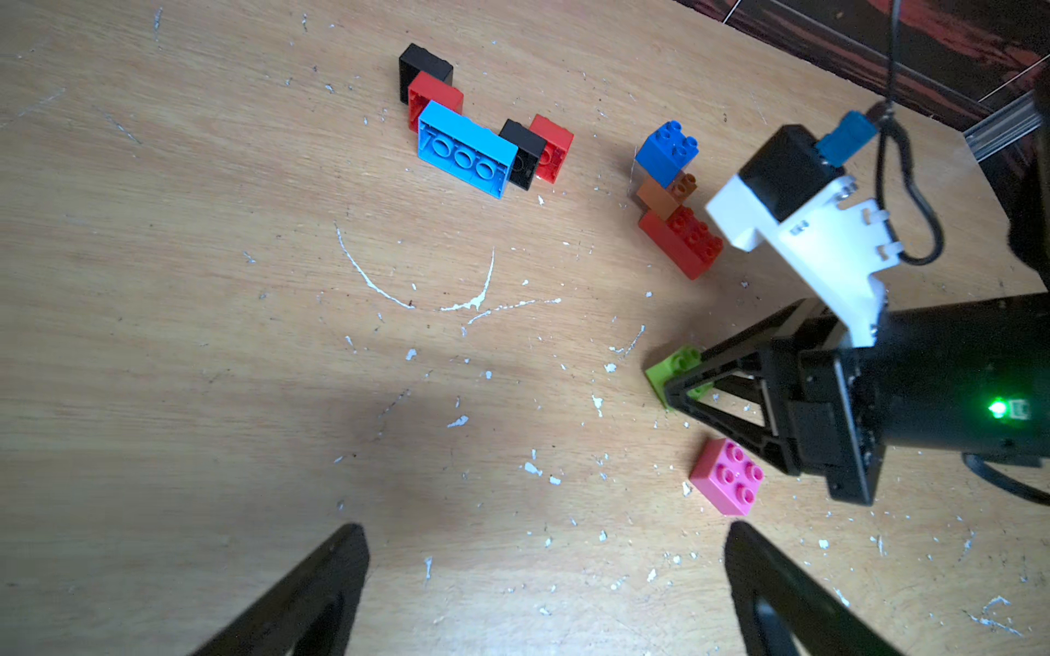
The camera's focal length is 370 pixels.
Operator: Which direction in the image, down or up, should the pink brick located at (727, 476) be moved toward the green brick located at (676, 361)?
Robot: up
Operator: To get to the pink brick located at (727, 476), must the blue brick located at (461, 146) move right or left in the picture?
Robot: right
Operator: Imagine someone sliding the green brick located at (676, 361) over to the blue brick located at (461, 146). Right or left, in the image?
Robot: left
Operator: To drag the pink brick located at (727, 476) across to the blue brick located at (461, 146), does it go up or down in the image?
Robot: up
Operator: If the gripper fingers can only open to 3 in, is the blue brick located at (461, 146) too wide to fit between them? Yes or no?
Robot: no
